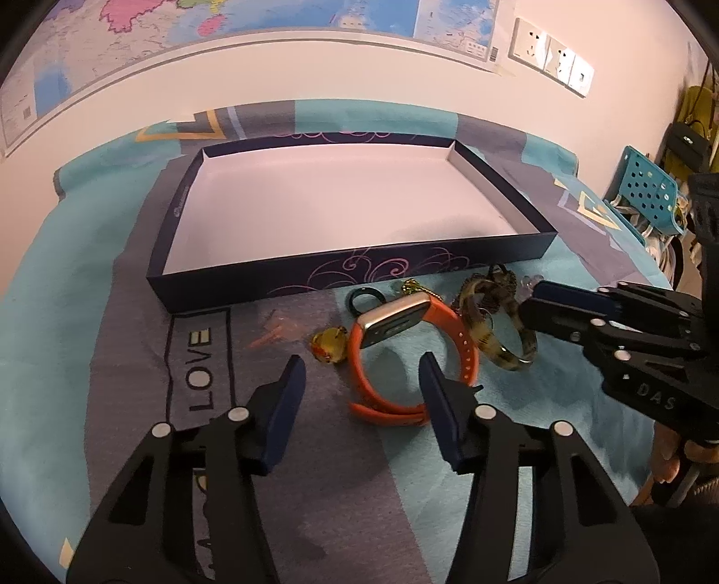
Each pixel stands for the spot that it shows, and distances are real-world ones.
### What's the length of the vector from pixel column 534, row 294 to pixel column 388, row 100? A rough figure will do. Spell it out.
fourteen inches

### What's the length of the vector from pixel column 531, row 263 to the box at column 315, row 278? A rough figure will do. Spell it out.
seven inches

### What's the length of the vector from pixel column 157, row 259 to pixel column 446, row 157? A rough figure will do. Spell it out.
thirteen inches

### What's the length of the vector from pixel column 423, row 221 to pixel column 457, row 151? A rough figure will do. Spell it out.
six inches

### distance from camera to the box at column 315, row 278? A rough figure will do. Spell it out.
six inches

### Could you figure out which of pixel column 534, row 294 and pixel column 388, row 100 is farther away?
pixel column 388, row 100

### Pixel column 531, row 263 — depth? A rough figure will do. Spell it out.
eight inches

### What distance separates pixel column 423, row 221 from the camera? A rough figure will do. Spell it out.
nine inches

